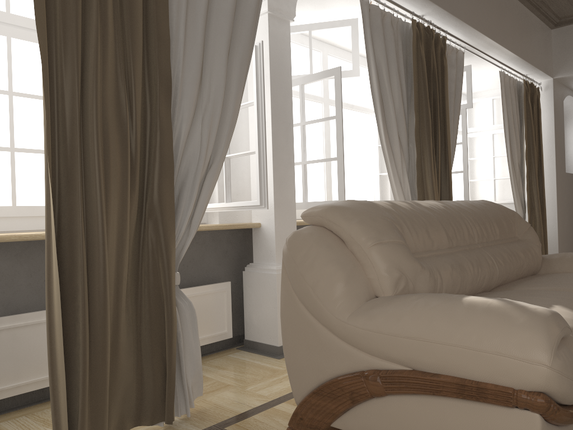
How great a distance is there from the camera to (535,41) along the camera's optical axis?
5.20 m

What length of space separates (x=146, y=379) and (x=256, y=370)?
33.8 inches

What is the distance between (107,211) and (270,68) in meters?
1.64

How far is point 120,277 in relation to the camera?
1.83 m

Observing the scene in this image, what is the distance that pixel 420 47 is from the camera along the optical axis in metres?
3.52

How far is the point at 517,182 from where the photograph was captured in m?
5.22

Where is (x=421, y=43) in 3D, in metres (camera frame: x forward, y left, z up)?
(3.54, -0.96, 1.22)

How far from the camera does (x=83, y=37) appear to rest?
69.4 inches

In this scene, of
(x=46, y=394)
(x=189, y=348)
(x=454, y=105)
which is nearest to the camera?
(x=189, y=348)

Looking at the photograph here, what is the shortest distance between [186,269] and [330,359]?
145 cm

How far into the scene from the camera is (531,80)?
5420mm

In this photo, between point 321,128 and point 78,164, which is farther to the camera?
point 321,128

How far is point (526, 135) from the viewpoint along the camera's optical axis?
5.27m

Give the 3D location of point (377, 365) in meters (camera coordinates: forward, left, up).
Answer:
(1.64, -0.30, -0.50)

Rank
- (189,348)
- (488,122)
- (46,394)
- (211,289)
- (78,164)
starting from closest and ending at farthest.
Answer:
(78,164) < (189,348) < (46,394) < (211,289) < (488,122)

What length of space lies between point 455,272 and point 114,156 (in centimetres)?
142

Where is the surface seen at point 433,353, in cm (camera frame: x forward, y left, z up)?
(149, -44, -41)

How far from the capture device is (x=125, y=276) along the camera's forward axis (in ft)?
6.08

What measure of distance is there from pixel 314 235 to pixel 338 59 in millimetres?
2850

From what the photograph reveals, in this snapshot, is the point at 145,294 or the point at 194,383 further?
the point at 194,383

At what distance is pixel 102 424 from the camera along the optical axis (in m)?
1.71

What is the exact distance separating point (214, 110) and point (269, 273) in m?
1.15

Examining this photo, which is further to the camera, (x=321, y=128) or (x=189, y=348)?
(x=321, y=128)
